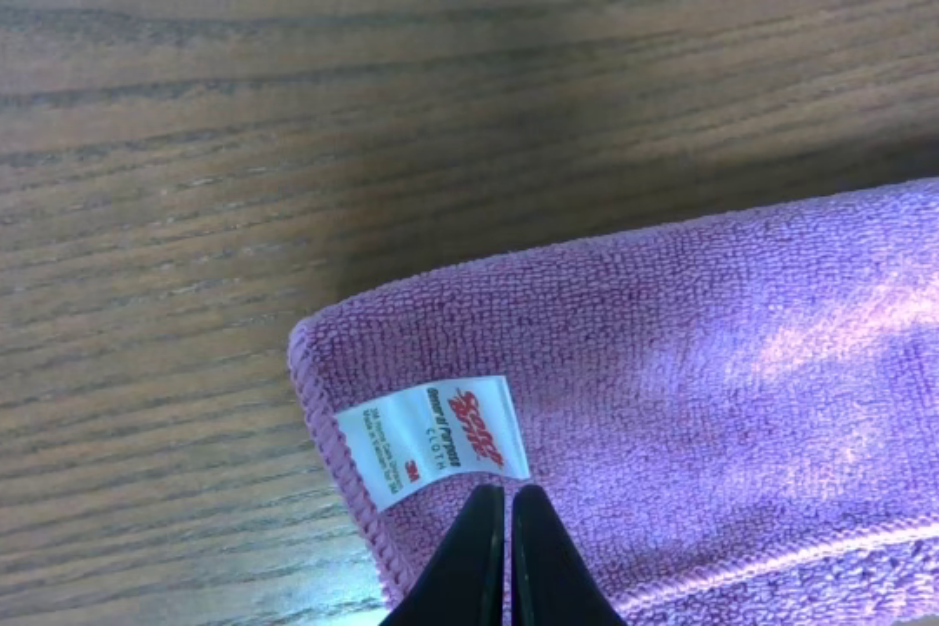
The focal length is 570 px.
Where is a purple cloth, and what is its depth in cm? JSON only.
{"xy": [776, 364], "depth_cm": 12.5}
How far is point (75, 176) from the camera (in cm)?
13.5
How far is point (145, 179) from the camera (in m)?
0.14
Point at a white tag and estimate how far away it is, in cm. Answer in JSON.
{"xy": [437, 432], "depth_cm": 11.4}
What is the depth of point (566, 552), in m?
0.07
